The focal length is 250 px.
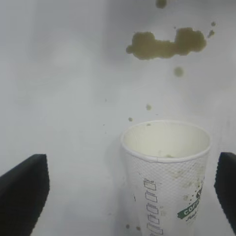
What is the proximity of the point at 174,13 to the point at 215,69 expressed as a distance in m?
0.069

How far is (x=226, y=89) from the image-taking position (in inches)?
9.87

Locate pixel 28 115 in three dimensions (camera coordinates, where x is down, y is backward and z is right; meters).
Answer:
(-0.004, -0.352, -0.120)

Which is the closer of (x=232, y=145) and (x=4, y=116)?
(x=232, y=145)

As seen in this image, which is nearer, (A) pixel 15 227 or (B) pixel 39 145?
(A) pixel 15 227

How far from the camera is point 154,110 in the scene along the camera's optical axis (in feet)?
0.927

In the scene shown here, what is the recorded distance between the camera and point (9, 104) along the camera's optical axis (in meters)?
0.359

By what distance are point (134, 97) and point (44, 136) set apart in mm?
142

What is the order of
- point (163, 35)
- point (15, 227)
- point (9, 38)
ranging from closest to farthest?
point (15, 227) < point (163, 35) < point (9, 38)

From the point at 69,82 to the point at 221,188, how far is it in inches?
9.36

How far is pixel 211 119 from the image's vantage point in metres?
0.264

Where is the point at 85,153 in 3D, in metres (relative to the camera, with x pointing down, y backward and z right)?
(0.046, -0.332, -0.042)

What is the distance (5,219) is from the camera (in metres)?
0.089

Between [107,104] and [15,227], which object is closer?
[15,227]

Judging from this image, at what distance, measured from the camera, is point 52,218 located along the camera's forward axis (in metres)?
0.389

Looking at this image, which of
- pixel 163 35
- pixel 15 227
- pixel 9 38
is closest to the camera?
pixel 15 227

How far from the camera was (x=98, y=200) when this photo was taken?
35.0 cm

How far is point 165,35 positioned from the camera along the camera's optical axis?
258mm

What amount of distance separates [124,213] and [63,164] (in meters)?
0.104

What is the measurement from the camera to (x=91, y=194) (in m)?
0.350

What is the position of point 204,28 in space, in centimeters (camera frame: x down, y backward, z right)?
(-8.8, -24.3, 8.5)

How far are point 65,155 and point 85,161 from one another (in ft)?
0.099

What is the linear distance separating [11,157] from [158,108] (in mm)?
233
